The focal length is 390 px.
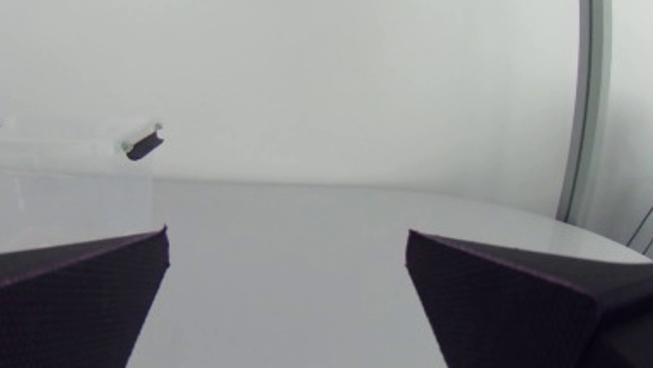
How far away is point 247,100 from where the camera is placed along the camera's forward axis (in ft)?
2.487

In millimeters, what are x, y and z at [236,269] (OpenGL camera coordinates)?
(-109, -108, -467)

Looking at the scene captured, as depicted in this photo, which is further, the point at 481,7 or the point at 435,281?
the point at 481,7

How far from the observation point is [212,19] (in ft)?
2.292

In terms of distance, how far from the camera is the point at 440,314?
8.8 centimetres

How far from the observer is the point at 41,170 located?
324 millimetres

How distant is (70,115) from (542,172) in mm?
1136

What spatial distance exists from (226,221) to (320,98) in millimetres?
322

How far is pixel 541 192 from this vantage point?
897mm

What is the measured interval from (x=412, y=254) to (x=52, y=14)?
36.05 inches

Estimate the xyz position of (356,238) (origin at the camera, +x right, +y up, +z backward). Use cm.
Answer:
(4.5, -8.2, -57.8)

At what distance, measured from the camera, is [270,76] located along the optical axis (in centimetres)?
74.7

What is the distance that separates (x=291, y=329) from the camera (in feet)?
1.206

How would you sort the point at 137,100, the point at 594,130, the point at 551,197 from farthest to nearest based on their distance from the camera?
the point at 551,197 → the point at 137,100 → the point at 594,130

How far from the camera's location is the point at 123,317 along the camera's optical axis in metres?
0.075

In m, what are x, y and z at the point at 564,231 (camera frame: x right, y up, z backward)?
(0.425, -0.095, -0.597)

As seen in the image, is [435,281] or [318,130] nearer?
[435,281]

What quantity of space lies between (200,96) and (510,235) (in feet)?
2.091

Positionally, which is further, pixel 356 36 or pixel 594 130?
pixel 356 36

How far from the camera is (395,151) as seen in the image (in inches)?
32.37

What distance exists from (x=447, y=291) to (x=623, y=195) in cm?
123.3

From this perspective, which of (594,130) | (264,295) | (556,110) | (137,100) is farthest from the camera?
(556,110)

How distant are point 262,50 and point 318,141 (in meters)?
0.218
